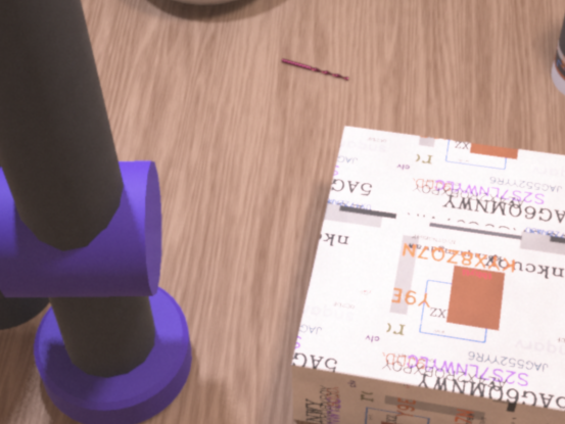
* **distance camera to pixel column 473, row 317:** 0.767 m
* **range pixel column 55, row 29 to the box @ column 485, row 300:** 0.368 m
* **distance camera to the box @ column 485, row 300:** 0.775 m
* **pixel column 415, row 249 depth value:** 0.801 m
* **pixel column 55, row 29 distance from lens:** 0.533 m
* **pixel column 505, row 416 to pixel column 338, row 199 straight line:** 0.190 m
* **pixel column 338, row 199 depth value:** 0.828 m
* **estimated 3D distance, pixel column 415, row 249 to pixel column 473, row 317:** 0.064 m
